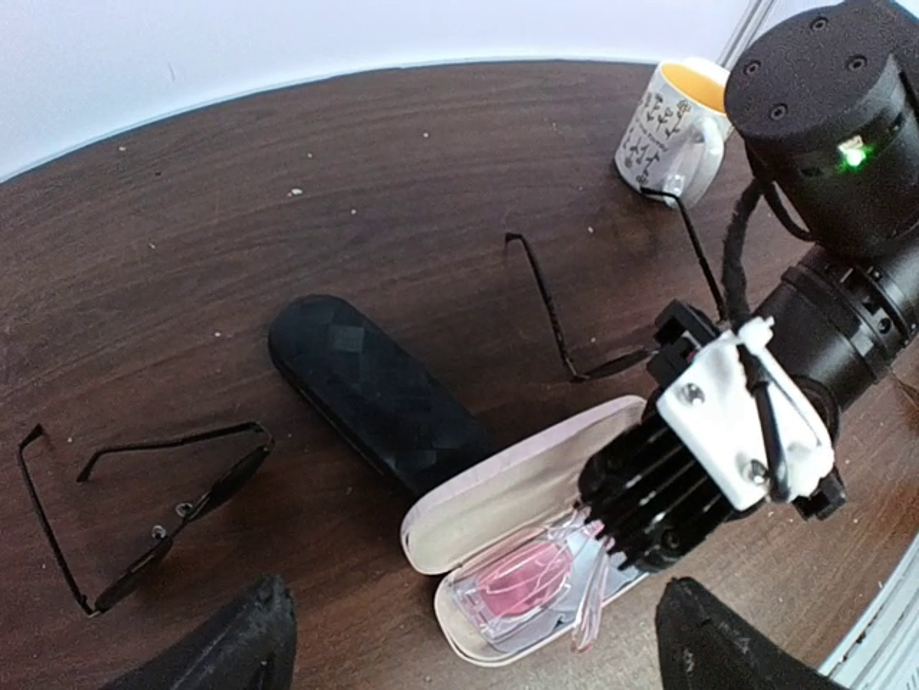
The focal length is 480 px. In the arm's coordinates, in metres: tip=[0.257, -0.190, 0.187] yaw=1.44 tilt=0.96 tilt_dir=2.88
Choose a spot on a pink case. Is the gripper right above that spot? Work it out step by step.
Pink case: at (524, 485)
Going straight down, the gripper lands at: (418, 610)
Error right in the image ~ 0.050 m
Error up in the image ~ 0.066 m
Image right, in the arm's axes = (cos(yaw), sin(yaw)) = (cos(1.44), sin(1.44)) = (0.130, 0.991)
Image up, in the arm's axes = (-sin(yaw), cos(yaw)) = (-0.991, 0.130)
Move = error right * image right + error up * image up = 0.050 * (0.130, 0.991) + 0.066 * (-0.991, 0.130) = (-0.059, 0.058) m
Goal = tip + move = (0.257, -0.190) + (-0.059, 0.058) = (0.198, -0.132) m
Length of the move = sqrt((-0.059)**2 + 0.058**2) = 0.083 m
Lined up (within 0.02 m)? 0.083 >= 0.02, so no
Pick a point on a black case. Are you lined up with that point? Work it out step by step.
Black case: at (368, 387)
Going straight down, the gripper lands at: (418, 610)
Error right in the image ~ -0.036 m
Error up in the image ~ 0.116 m
Image right, in the arm's axes = (cos(yaw), sin(yaw)) = (cos(1.44), sin(1.44)) = (0.130, 0.991)
Image up, in the arm's axes = (-sin(yaw), cos(yaw)) = (-0.991, 0.130)
Move = error right * image right + error up * image up = -0.036 * (0.130, 0.991) + 0.116 * (-0.991, 0.130) = (-0.120, -0.021) m
Goal = tip + move = (0.257, -0.190) + (-0.120, -0.021) = (0.137, -0.211) m
Length of the move = sqrt((-0.120)**2 + (-0.021)**2) = 0.122 m
Lined up (within 0.02 m)? 0.122 >= 0.02, so no
